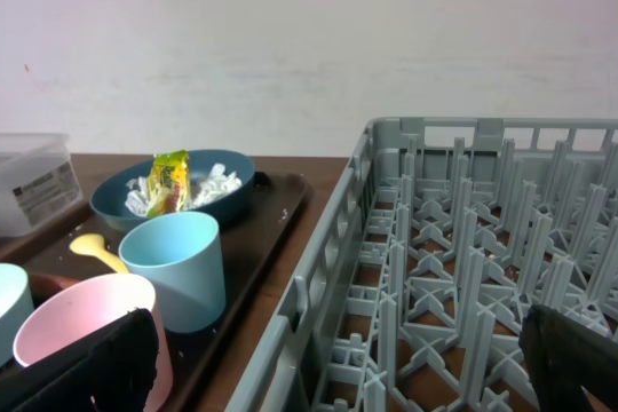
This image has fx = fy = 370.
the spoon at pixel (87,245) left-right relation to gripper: left
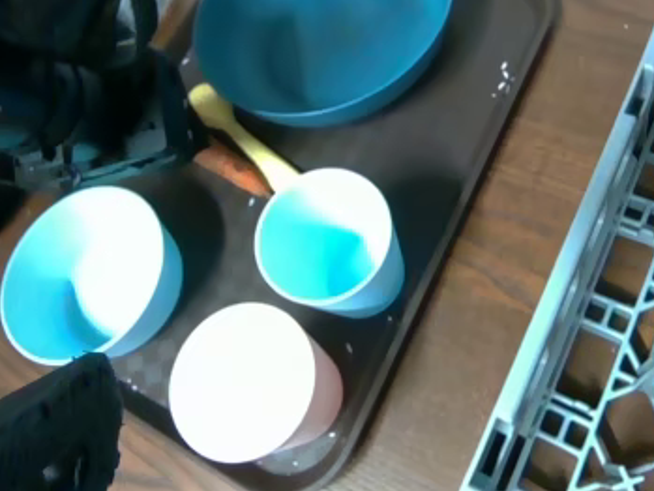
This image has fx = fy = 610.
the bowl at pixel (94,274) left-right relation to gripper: left
